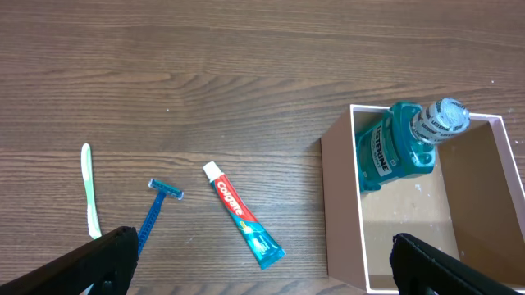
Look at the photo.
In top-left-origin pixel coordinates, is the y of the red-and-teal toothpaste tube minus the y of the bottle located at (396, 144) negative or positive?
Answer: positive
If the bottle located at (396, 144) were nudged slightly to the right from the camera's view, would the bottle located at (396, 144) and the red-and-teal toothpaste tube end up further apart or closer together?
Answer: further apart
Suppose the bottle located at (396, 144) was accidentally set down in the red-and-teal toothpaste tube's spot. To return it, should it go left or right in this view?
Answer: right
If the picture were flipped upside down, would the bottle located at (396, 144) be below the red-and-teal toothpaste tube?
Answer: yes
